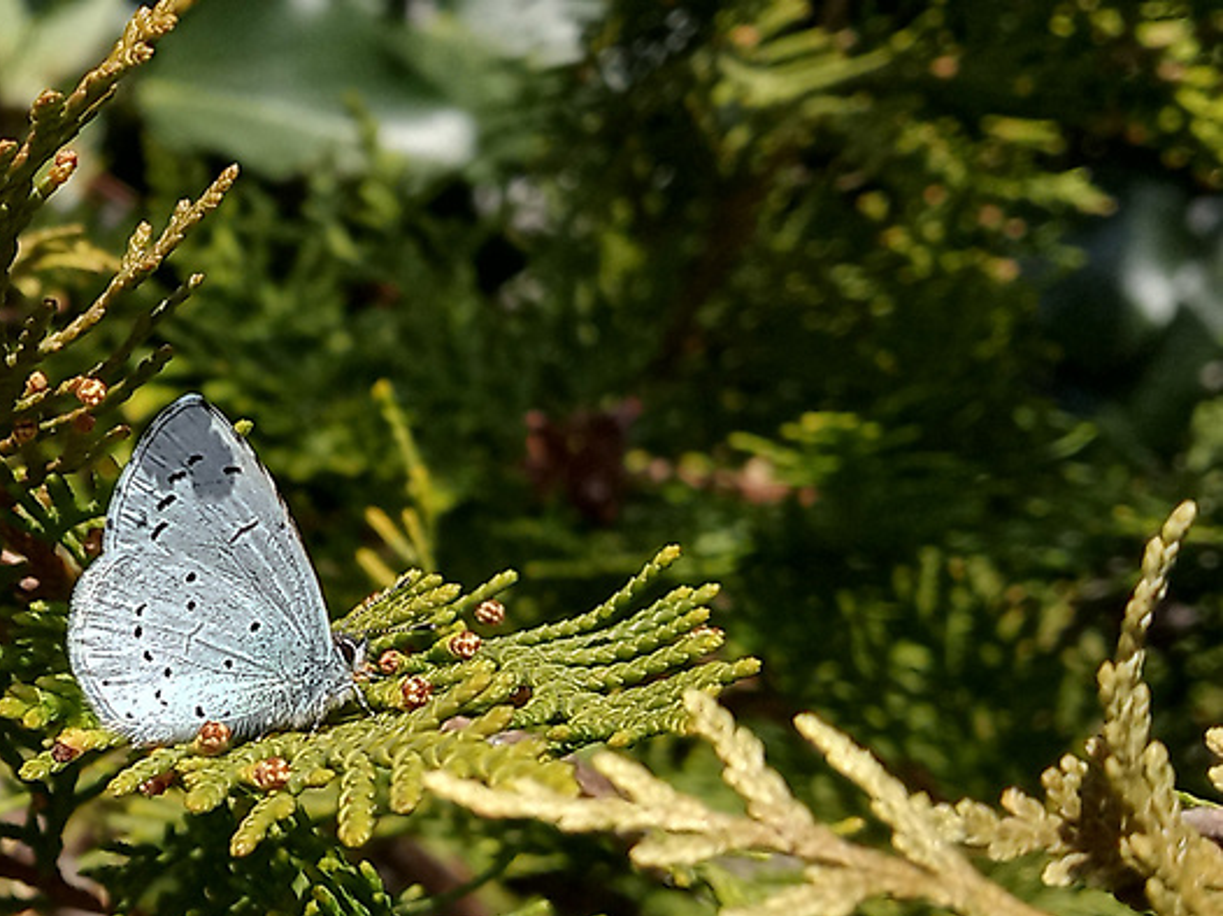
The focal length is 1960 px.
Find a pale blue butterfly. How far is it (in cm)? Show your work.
Location: (203, 594)
Endpoints: (166, 412), (235, 733)
Size in the image = sqrt((235 - 166)^2 + (733 - 412)^2) = 328 px
True size ≈ 1.7 cm
Distance = focal length * true size / size in the image = 1960 * 1.7 / 328 = 10.2 cm
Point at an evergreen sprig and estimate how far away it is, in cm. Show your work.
Location: (431, 707)
Endpoints: (26, 777), (745, 659)
Size in the image = sqrt((745 - 26)^2 + (777 - 659)^2) = 729 px
True size ≈ 3.6 cm
Distance = focal length * true size / size in the image = 1960 * 3.6 / 729 = 9.7 cm
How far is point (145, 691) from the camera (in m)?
0.100
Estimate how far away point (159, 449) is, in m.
0.101
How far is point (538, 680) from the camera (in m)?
0.099
